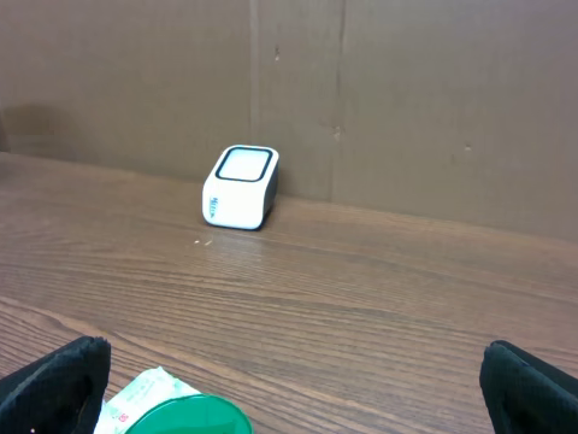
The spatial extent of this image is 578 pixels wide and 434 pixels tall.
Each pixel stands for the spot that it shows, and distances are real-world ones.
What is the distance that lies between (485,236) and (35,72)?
89.4cm

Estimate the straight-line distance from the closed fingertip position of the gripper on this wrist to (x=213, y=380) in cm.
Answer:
25.6

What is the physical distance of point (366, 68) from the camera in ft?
1.845

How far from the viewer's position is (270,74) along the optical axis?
61.6 cm

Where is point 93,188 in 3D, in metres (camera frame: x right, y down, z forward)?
(-0.347, -0.050, 0.697)

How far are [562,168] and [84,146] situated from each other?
86.0cm

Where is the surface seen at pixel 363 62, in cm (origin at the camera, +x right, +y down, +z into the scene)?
(10.8, -22.4, 56.1)

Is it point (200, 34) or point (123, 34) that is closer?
point (200, 34)

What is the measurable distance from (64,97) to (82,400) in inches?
33.89

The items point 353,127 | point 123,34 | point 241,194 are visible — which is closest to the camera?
point 241,194

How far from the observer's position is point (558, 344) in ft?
1.203

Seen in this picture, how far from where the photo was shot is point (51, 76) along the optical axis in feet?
2.568

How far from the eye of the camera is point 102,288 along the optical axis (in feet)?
1.417

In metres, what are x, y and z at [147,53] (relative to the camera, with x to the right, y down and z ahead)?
(-0.247, -0.285, 0.682)

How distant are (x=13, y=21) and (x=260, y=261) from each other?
71.7 cm

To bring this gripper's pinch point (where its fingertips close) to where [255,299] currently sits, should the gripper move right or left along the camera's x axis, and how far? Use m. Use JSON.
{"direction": "left", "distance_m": 0.037}

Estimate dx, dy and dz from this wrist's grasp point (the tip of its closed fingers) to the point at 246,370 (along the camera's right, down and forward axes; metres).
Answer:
(-0.038, 0.096, 0.237)

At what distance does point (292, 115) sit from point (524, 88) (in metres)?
0.331

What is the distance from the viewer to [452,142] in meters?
0.562

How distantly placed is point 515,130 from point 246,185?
1.245 ft

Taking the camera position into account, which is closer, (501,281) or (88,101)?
(501,281)

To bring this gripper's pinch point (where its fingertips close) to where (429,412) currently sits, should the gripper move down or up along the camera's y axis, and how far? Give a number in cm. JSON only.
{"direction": "down", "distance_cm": 11.6}

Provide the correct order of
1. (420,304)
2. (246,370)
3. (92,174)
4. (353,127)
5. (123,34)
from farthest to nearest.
1. (92,174)
2. (123,34)
3. (353,127)
4. (420,304)
5. (246,370)

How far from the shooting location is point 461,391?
0.316m

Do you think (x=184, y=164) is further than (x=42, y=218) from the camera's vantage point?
Yes

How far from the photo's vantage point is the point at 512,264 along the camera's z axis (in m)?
0.494

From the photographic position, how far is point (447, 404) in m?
0.304
